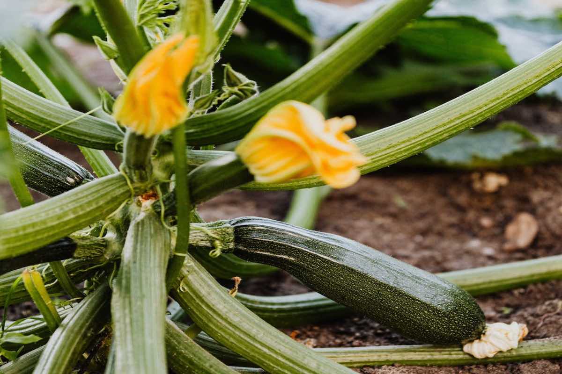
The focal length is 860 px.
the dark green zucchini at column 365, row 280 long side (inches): 8
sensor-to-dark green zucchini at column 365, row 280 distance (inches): 23
